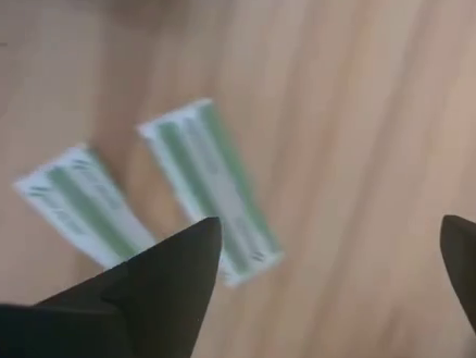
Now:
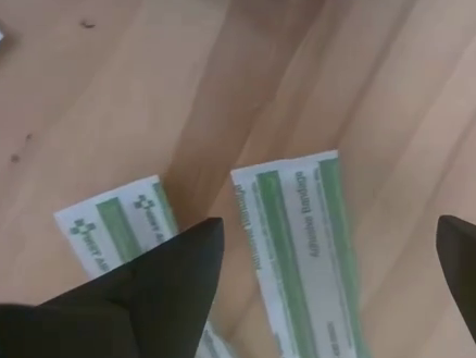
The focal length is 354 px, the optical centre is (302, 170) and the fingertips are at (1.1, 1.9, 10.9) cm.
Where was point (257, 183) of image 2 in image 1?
[159, 132]
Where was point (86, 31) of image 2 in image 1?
out of view
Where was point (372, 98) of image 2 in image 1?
[225, 57]
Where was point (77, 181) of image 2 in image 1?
[25, 157]
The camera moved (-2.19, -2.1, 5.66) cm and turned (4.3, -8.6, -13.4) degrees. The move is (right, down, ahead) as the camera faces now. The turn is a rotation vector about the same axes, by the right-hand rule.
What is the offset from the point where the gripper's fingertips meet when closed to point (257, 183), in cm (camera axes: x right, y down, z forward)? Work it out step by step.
In image 1: (159, 132)
Lens distortion: small
With the camera's turn undone = (159, 132) rotated by (-4.3, 8.6, 13.4) degrees = (227, 135)
Shift in y = 135 - 183 = -48 px
Pixels from centre = 135 - 170 = -35 px
Depth = (focal length · move down - pixels from centre · move ahead) / shift = (354 · (-2.1) - (-35) · 5.66) / (-48) = (-743.4 - (-198.1)) / (-48) = -545.3 / (-48) = 11.4 cm
Right of the camera = (x - centre x) · depth / focal length = (257 - 302) · 11.4 / 354 = -1.4 cm
Down from the camera = (y - centre y) · depth / focal length = (183 - 170) · 11.4 / 354 = 0.4 cm
Offset = (right, down, depth) - fingertips = (-1.4, 0.4, 11.4) - (1.1, 1.9, 10.9) = (-2.5, -1.5, 0.5) cm
Is that point where the fingertips would close? maybe
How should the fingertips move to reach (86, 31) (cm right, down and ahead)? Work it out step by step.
In image 1: out of view, so can't triangulate
Estimated depth ≈ 10.1 cm
Right of the camera = (x - centre x) · depth / focal length = (86 - 302) · 10.1 / 354 = -6.2 cm
Down from the camera = (y - centre y) · depth / focal length = (31 - 170) · 10.1 / 354 = -4.0 cm
Offset = (right, down, depth) - fingertips = (-6.2, -4.0, 10.1) - (1.1, 1.9, 10.9) = (-7.3, -5.9, -0.8) cm
Is that point where the fingertips would close? no
